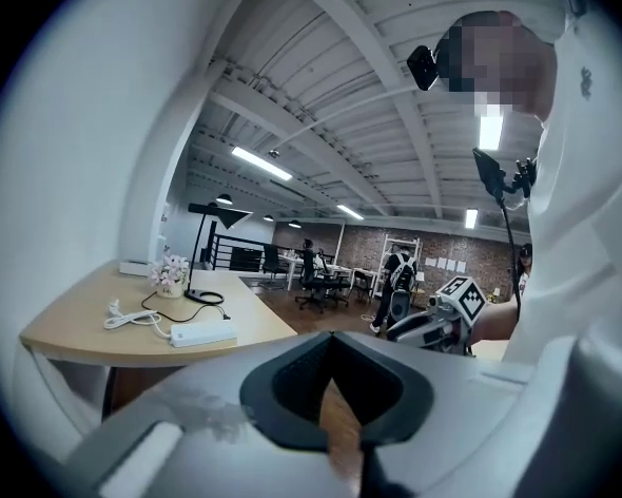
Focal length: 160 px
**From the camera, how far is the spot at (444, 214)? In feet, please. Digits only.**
11.1

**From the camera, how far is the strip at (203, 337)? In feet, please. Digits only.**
1.4

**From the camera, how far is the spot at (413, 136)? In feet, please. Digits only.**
4.7

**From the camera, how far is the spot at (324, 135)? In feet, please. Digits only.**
7.5

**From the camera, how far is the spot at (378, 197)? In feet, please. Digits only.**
12.3

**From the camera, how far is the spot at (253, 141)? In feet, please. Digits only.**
9.3

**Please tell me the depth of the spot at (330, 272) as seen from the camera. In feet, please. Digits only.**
11.4

